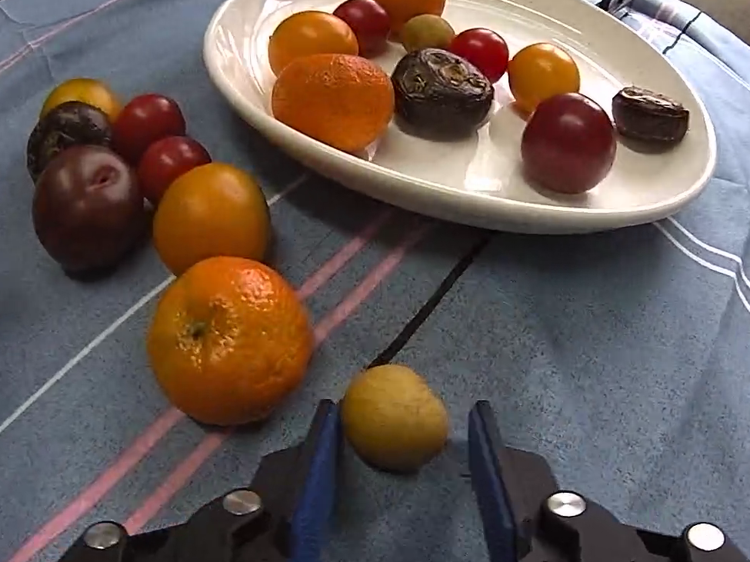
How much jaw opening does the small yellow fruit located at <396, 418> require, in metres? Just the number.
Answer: 0.025
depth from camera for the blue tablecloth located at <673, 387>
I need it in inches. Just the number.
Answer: 5.7
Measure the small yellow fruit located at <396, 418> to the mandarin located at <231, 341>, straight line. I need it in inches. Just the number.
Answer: 1.7
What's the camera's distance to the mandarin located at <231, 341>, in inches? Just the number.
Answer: 4.1
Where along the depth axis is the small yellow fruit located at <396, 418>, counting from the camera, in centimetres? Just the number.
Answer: 11.0
